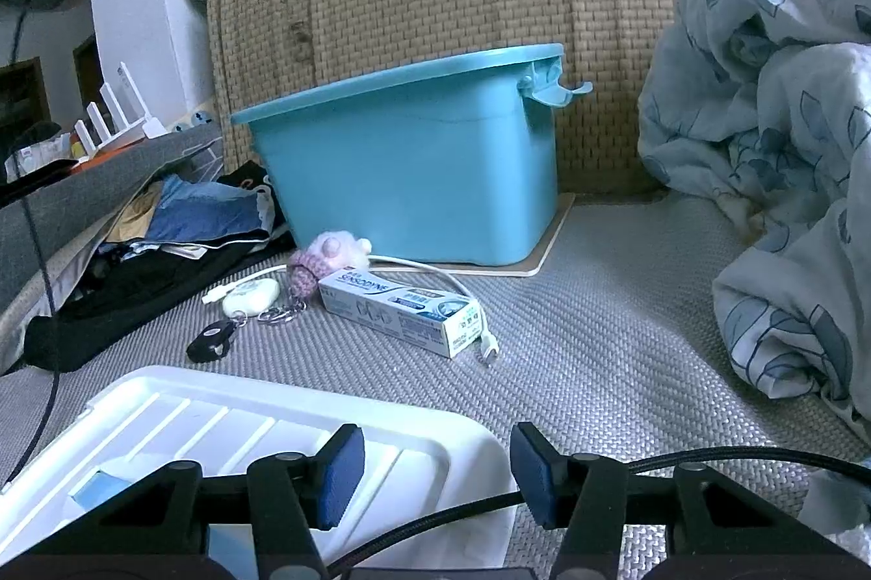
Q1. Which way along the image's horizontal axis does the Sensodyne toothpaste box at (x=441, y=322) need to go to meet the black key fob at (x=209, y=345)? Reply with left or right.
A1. left

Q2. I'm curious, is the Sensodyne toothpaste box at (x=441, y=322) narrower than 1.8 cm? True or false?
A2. false

